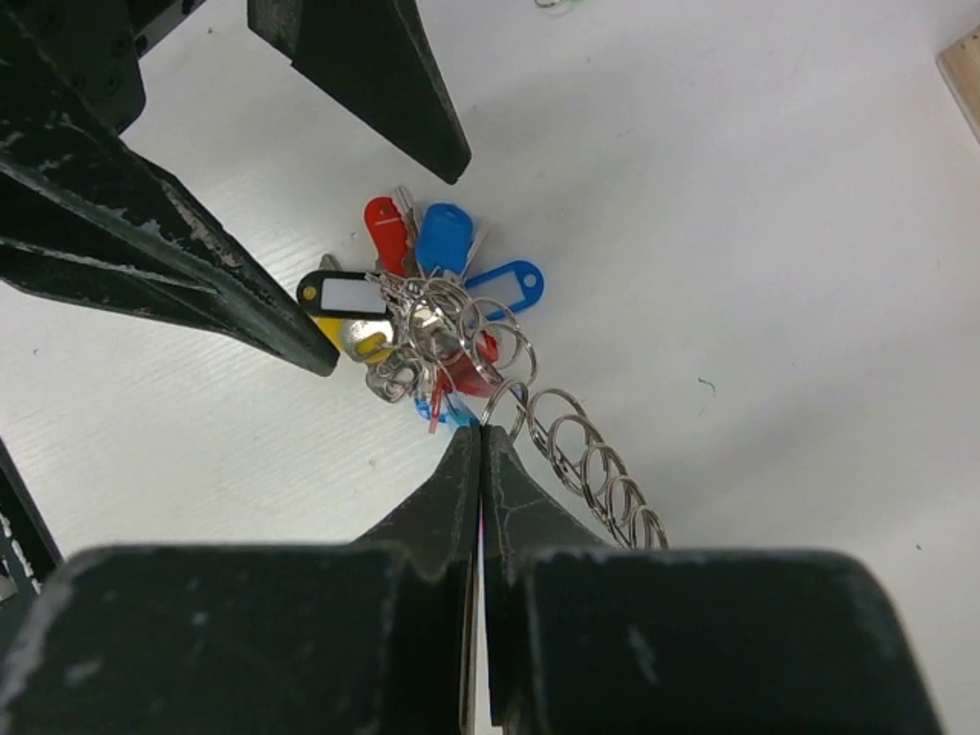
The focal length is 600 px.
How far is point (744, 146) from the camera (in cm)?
27.5
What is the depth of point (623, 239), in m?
0.275
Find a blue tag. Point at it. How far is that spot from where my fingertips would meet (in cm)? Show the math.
Where the fingertips would meet: pixel (482, 437), depth ~ 14.9 cm
Blue tag: pixel (447, 233), depth ~ 25.6 cm
Forward = object depth - fingertip depth = 25.6 - 14.9 = 10.7 cm
Right of the fingertips ~ -1.6 cm
Down from the fingertips ~ -7.5 cm
Total distance = sqrt(forward**2 + right**2 + down**2) = sqrt(10.7**2 + (-1.6)**2 + (-7.5)**2) = 13.2 cm
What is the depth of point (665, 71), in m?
0.274
